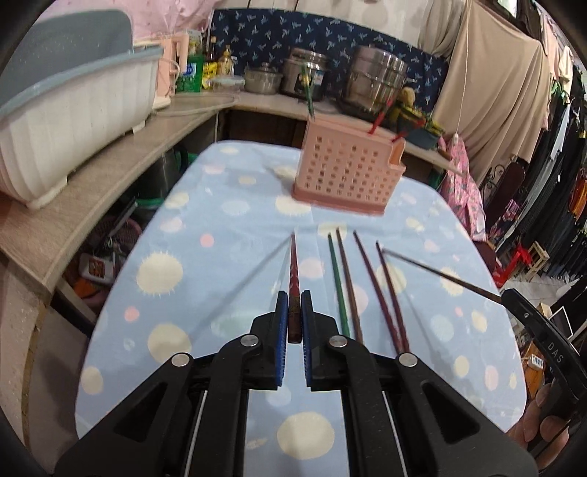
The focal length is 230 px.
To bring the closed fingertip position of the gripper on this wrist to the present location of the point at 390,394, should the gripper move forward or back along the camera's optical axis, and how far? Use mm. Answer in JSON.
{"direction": "back", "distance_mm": 69}

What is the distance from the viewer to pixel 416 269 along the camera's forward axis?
0.331m

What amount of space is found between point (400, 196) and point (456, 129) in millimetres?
1078

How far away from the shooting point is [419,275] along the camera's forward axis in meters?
0.324

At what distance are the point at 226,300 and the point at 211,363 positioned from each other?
0.174 meters

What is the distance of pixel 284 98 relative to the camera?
90.2cm

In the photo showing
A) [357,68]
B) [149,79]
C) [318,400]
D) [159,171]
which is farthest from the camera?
[357,68]

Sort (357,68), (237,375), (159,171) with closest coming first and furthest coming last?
(237,375) → (159,171) → (357,68)

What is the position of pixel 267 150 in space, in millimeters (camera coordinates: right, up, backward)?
(-67, 216, -526)

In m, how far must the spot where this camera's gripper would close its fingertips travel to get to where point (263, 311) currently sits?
0.122

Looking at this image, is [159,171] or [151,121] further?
[159,171]

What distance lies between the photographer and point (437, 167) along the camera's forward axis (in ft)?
3.049

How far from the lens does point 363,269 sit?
0.309m

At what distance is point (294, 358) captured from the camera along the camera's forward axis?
207 millimetres

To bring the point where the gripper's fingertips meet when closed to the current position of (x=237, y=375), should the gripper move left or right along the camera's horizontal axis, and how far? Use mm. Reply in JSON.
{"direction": "left", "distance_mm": 18}

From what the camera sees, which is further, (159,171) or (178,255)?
(159,171)

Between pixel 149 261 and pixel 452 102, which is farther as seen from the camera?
pixel 452 102

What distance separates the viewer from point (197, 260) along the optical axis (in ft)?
0.867

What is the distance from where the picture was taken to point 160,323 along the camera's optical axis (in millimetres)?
198

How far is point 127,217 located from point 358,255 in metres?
0.581

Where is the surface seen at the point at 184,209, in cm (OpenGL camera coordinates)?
(-17.1, 4.5, -32.1)

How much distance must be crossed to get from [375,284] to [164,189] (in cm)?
62.0

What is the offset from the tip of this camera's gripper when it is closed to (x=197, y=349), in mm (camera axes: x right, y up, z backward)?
(-97, -76, -60)

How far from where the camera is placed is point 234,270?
0.878 ft

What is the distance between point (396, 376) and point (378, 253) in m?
0.294

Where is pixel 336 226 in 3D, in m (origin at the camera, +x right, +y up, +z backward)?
(0.069, 0.019, -0.363)

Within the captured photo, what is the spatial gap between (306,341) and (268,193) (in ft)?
1.095
